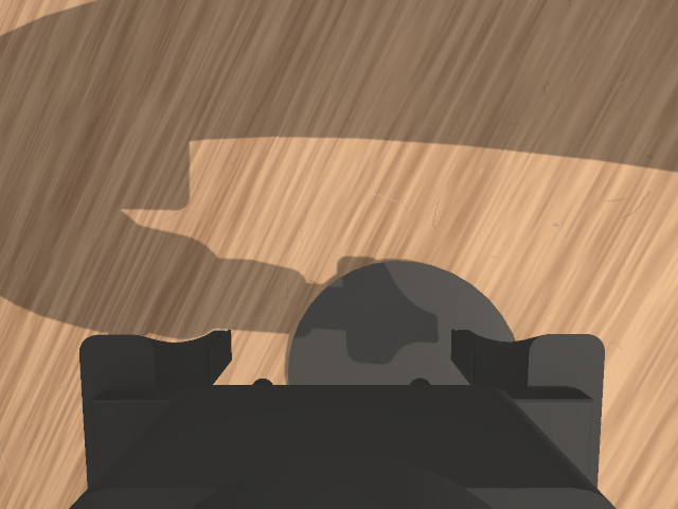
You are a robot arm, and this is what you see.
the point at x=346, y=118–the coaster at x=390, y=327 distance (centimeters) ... 9.5
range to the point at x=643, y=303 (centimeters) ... 15.7
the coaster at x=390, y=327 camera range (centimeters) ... 17.2
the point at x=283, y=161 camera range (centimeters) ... 18.7
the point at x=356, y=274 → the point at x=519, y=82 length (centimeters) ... 10.5
